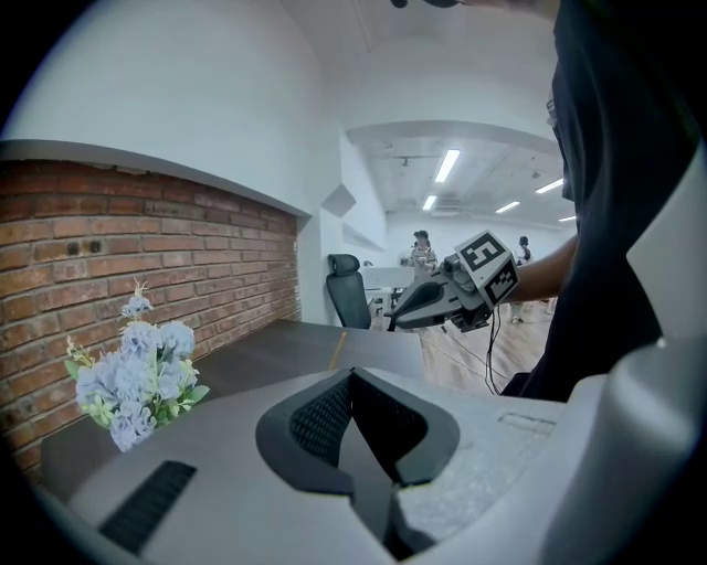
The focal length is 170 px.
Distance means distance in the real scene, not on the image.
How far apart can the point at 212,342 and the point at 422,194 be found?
5.47 m

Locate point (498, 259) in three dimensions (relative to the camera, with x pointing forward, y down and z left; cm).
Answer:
(17.0, -2.9, -18.3)

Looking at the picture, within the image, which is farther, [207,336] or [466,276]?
[207,336]

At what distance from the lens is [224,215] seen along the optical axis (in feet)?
1.98

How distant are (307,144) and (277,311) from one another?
3.690ft

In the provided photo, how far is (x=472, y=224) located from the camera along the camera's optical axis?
15.422 ft

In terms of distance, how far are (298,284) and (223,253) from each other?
2.035ft

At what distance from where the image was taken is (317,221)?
109.5cm

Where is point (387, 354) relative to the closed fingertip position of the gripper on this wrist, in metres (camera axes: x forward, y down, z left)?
(0.494, 0.224, -0.123)

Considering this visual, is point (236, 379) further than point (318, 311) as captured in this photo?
No

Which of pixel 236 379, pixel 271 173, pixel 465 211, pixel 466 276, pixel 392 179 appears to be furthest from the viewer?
pixel 465 211

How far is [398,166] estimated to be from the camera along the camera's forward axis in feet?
10.11

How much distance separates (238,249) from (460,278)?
85.7cm

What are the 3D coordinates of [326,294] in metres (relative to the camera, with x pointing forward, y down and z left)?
(1.209, 0.084, 0.195)

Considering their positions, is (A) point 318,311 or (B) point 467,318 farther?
(A) point 318,311

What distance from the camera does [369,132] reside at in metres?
1.08

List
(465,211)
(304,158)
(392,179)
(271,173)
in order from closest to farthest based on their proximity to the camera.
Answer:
(271,173), (304,158), (392,179), (465,211)

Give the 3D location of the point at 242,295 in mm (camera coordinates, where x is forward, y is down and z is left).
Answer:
(727, 61, 538)

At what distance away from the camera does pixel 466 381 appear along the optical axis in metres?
1.29

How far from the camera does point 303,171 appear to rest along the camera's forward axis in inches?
36.10

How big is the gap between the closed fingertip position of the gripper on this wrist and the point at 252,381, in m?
0.52

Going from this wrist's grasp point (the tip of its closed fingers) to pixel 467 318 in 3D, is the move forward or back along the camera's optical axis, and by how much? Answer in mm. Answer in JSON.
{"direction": "forward", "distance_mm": 114}

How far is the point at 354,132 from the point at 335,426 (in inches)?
64.58

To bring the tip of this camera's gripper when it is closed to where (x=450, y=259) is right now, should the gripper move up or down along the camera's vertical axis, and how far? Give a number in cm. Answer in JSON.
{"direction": "up", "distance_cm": 8.9}

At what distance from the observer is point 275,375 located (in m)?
0.47

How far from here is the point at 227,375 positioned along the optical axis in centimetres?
42.9

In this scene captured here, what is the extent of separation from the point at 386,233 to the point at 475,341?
4041mm
